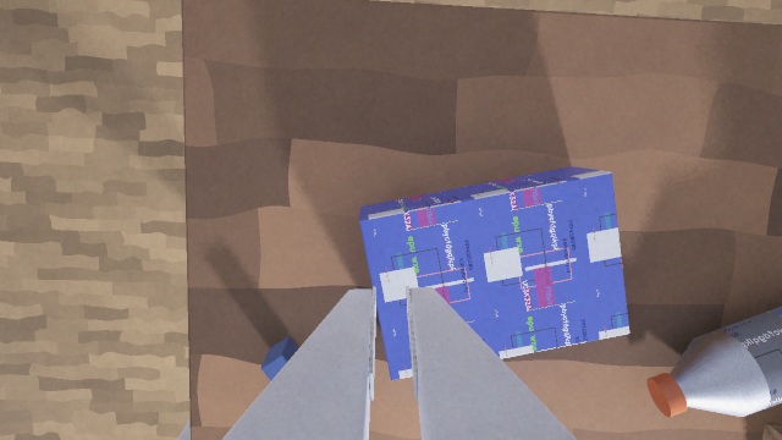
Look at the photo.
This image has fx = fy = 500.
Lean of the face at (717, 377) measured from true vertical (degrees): 45
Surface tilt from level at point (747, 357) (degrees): 46
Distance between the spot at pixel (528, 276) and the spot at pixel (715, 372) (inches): 6.6
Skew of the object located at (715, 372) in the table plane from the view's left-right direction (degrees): 20
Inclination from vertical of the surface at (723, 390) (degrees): 58
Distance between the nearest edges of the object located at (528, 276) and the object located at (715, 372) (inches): 2.6
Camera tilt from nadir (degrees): 10
